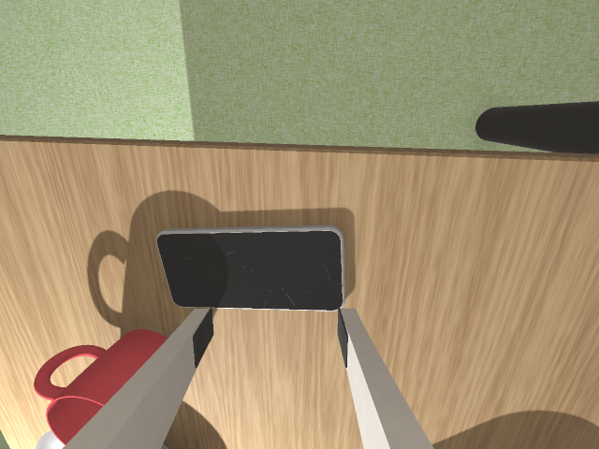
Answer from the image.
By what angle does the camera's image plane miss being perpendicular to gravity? 22 deg.
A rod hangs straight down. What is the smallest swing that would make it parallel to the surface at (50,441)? 49 deg.
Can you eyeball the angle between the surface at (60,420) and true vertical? 0 deg.
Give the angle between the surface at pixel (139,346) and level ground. 86 deg.
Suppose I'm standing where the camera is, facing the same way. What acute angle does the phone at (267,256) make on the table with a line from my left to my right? 5 deg.
